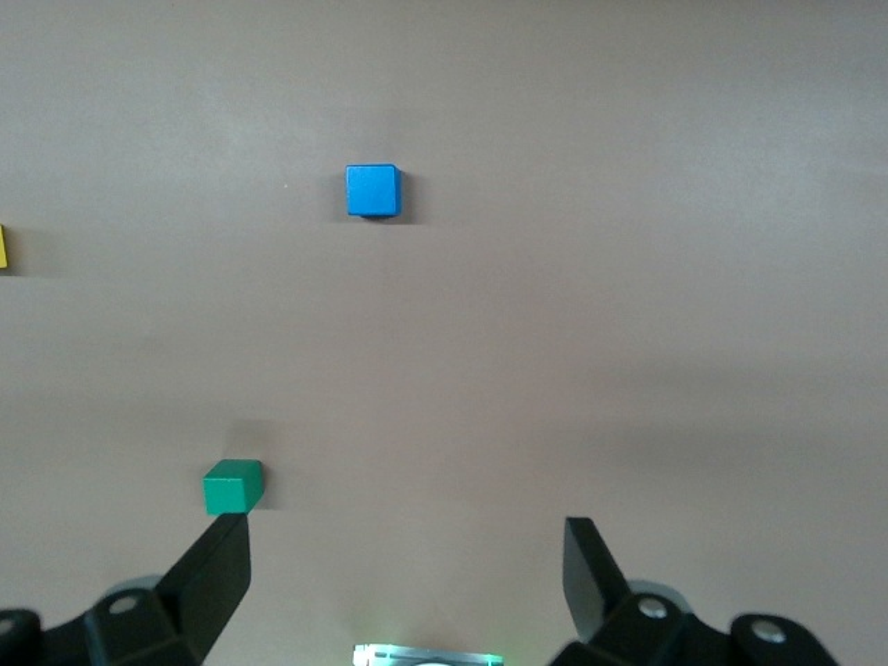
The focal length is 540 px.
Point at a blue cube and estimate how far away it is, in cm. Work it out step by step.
Location: (372, 190)
Endpoints: (346, 191), (403, 191)
Size in pixels = 403 - 346 = 57 px
True size ≈ 5.7 cm
Depth = focal length · true size / size in pixels = 540 · 5.7 / 57 = 54.0 cm
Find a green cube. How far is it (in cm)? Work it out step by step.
Location: (232, 486)
Endpoints: (203, 487), (262, 487)
Size in pixels = 262 - 203 = 59 px
True size ≈ 6.7 cm
Depth = focal length · true size / size in pixels = 540 · 6.7 / 59 = 61.3 cm
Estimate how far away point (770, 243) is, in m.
0.58
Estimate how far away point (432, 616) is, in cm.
69.4
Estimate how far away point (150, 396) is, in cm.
64.9
